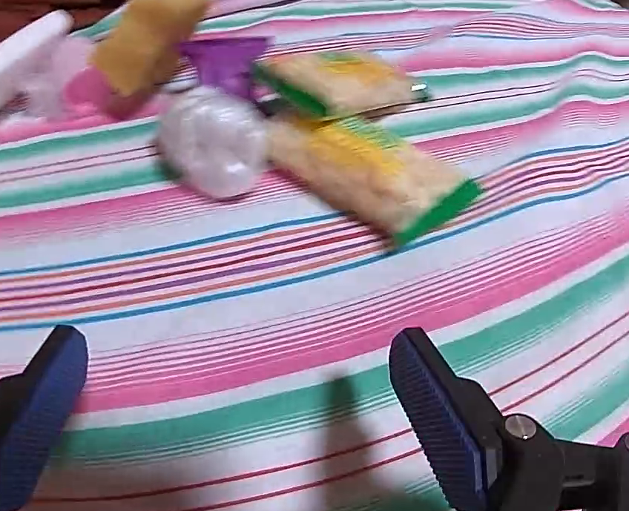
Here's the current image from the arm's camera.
Q: How far off is the spot at 610,286 from whoever took this picture? A rough figure will do. Reply in plain English.
A: The spot at 610,286 sits about 7 inches away.
Q: Along the viewing direction, how far away is the spot at 561,27? A rough figure will do. Reply in plain English.
A: Maybe 15 inches.
Q: Depth estimate for the spot at 15,191, please. A rough figure will do. Reply in plain English.
A: Close to 8 inches.
Q: Depth check: is the spot at 408,368 in front of the spot at 394,167 from the camera's point of view?
A: yes
Q: Tell me the distance between the camera and the spot at 480,388. A rough figure will do. Reply in plain English.
A: Approximately 4 inches.
Q: How far away from the viewer does the spot at 444,418 sit? A rough figure will do. Reply in plain English.
A: The spot at 444,418 sits about 3 inches away.
